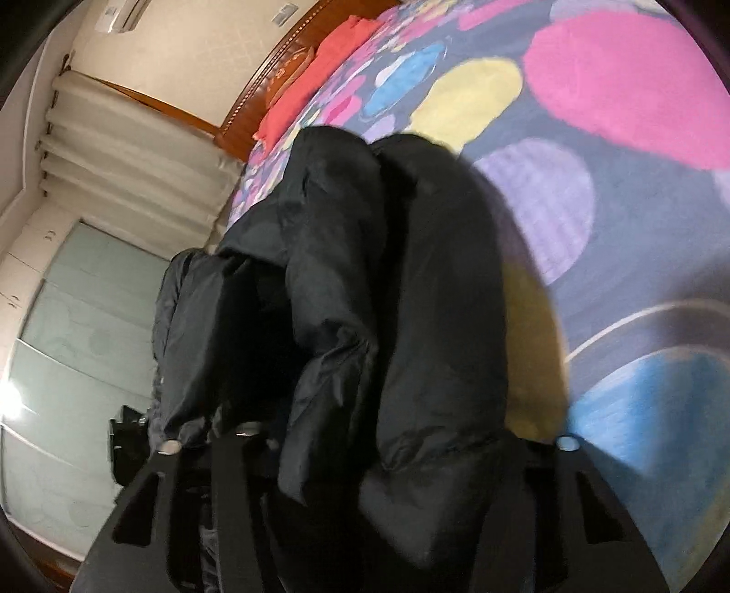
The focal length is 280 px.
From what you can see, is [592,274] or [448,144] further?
[448,144]

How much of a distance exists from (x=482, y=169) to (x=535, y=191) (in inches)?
1.38

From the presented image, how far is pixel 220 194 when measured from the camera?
68.19 inches

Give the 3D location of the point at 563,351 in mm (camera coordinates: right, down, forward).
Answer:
(59, 14, 69)

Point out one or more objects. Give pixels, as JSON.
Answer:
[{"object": "wooden headboard", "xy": [274, 54]}]

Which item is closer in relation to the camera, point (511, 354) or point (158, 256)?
point (511, 354)

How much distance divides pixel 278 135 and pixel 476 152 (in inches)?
51.84

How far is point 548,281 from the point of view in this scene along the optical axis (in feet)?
0.260

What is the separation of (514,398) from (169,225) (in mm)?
2556

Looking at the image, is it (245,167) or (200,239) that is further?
(200,239)

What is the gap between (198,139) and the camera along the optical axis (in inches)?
52.56

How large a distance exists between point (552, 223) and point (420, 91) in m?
0.200

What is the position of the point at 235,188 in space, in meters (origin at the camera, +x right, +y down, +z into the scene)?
(-1.006, -0.883, 1.769)

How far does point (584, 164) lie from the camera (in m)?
0.074

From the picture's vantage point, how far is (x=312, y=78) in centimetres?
90.2

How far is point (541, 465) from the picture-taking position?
2.21 inches

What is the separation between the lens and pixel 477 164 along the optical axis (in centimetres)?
12.0

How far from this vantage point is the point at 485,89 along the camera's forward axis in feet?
0.420
